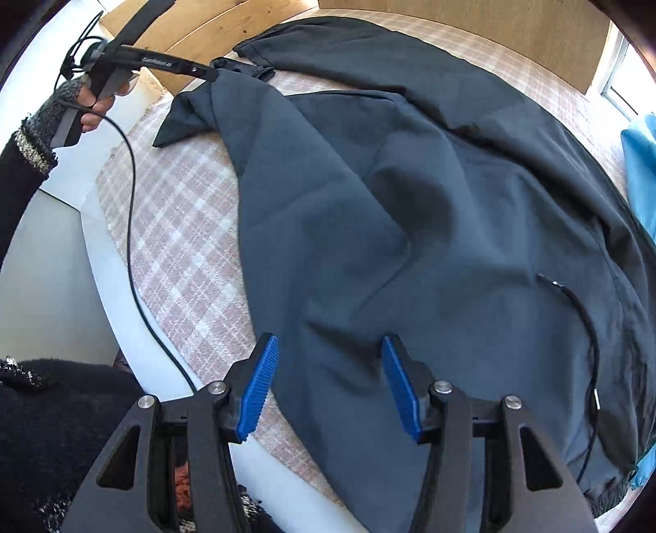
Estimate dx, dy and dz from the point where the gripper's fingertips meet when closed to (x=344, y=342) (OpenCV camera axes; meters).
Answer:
(0.007, 0.001, 0.004)

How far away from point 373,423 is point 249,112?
0.265m

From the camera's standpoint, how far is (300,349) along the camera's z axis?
13.7 centimetres

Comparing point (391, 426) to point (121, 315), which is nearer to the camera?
point (391, 426)

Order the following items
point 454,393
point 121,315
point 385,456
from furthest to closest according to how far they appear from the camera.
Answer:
point 121,315, point 385,456, point 454,393

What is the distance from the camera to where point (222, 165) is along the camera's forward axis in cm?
21.2

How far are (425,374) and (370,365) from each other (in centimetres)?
5.2

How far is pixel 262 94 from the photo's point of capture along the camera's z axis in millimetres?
192

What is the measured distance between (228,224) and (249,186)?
0.039m

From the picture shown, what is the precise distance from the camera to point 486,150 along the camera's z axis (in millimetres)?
156

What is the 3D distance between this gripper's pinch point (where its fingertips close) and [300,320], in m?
0.023

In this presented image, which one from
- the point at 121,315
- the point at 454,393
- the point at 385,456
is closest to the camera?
the point at 454,393

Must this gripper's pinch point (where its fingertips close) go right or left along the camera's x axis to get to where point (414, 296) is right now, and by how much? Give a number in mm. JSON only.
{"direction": "right", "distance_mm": 44}

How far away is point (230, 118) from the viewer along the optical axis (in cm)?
20.0

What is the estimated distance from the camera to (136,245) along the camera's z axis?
0.701ft

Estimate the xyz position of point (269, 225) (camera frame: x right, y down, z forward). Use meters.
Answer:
(-0.038, -0.031, 0.159)

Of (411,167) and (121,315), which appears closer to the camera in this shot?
(411,167)

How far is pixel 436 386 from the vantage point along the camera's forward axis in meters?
0.073

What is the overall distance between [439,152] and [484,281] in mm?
87

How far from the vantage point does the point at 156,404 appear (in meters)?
0.062

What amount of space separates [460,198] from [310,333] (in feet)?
0.385

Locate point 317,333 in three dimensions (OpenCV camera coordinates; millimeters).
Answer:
(-6, 33, 137)

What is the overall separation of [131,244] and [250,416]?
0.253 metres

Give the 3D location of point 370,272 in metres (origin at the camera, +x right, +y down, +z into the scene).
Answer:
(0.024, -0.001, 0.140)

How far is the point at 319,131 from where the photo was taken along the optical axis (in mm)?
182

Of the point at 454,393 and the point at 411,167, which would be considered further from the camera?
the point at 411,167

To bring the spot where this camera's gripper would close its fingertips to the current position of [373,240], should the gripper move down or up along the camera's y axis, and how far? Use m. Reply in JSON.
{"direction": "up", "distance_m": 0.056}
